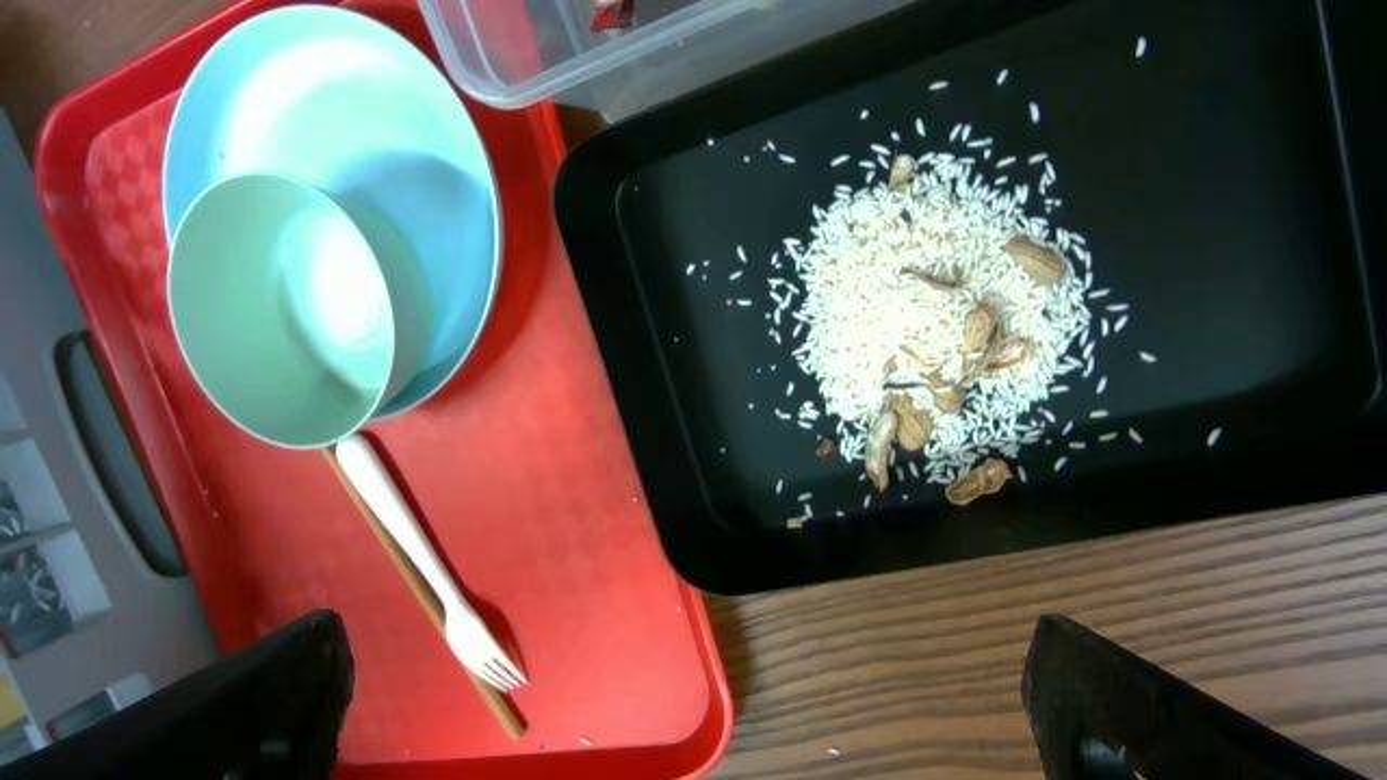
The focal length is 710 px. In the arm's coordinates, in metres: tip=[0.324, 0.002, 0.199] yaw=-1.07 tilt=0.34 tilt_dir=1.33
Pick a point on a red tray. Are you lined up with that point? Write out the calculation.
Red tray: at (508, 456)
Where the gripper would land: (813, 376)
Offset right in the picture ≈ -0.144 m
Offset up in the picture ≈ -0.049 m
Picture right, in the arm's axes = (cos(yaw), sin(yaw)) = (cos(-1.07), sin(-1.07)) = (0.480, -0.877)
Picture up, in the arm's axes = (-sin(yaw), cos(yaw)) = (0.877, 0.480)
Move = offset right × picture right + offset up × picture up = -0.144 × (0.480, -0.877) + (-0.049) × (0.877, 0.480) = (-0.112, 0.103) m
New position = tip + move = (0.324, 0.002) + (-0.112, 0.103) = (0.212, 0.105) m
Length of the move = √((-0.112)² + 0.103²) = 0.152 m
Lined up (within 0.02 m)? 0.152 ≥ 0.02, so no
